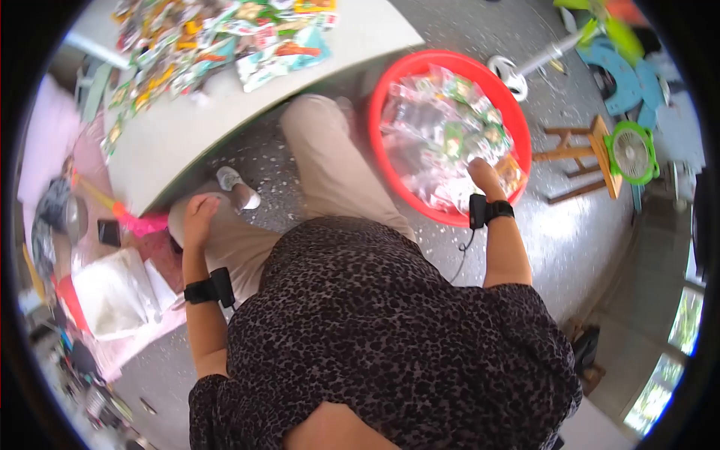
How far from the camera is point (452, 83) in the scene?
0.662m

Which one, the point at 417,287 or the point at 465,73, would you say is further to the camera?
the point at 465,73

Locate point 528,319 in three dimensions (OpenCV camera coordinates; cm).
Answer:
(14.0, 7.9, 14.2)

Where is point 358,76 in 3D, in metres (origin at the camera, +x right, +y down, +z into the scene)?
(-0.006, -0.421, 0.550)

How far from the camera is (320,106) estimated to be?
383mm

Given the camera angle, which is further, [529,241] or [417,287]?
[529,241]

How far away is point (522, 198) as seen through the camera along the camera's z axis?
35.62 inches

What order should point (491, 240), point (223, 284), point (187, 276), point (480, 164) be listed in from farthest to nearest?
1. point (480, 164)
2. point (491, 240)
3. point (223, 284)
4. point (187, 276)

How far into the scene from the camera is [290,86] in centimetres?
34.3

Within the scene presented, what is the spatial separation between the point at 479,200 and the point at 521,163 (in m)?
0.520

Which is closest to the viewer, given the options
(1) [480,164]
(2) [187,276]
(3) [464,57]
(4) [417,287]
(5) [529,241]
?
(4) [417,287]

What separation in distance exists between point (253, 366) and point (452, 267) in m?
0.890

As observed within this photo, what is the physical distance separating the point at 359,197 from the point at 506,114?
29.59 inches

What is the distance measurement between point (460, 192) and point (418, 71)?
1.496 ft

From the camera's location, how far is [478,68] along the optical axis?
0.622 meters

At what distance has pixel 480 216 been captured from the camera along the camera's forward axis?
0.405 meters

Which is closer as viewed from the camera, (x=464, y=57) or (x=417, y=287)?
(x=417, y=287)

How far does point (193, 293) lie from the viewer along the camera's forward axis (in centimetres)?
30.7

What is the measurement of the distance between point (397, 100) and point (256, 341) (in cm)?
73.9

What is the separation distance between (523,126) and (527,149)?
3.63 inches

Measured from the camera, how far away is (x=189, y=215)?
328mm

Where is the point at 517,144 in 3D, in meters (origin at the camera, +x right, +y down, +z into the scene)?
(0.609, -0.317, 0.701)

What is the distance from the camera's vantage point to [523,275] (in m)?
0.303
